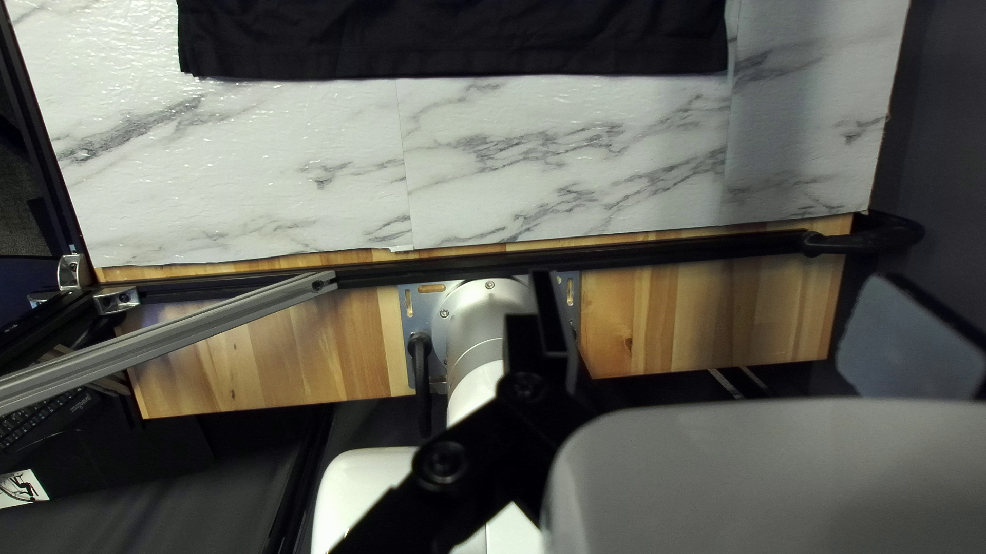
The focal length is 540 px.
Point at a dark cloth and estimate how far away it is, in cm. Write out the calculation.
Pixel: (248, 39)
Edges: (178, 39), (725, 39)
Span in the image = 725 - 178 = 547 px
True span ≈ 47.1 cm
Distance from the camera = focal length * true span / span in the image = 540 * 47.1 / 547 = 46.5 cm
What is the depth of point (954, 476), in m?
0.068
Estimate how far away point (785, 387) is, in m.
0.646
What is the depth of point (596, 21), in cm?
46.9
